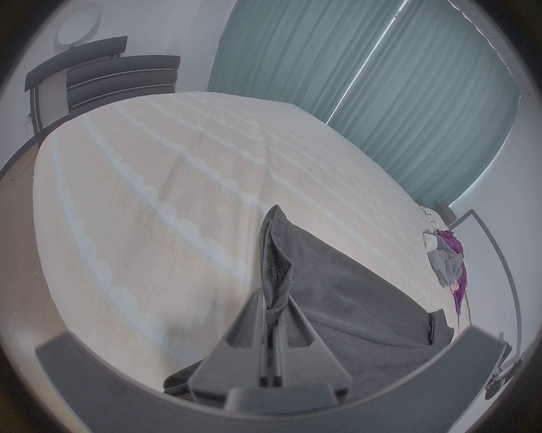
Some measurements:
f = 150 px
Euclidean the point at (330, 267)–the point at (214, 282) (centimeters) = 12.2
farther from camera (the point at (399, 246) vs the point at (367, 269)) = point at (399, 246)
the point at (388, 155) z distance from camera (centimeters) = 112.5
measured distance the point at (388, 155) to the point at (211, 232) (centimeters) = 168.6
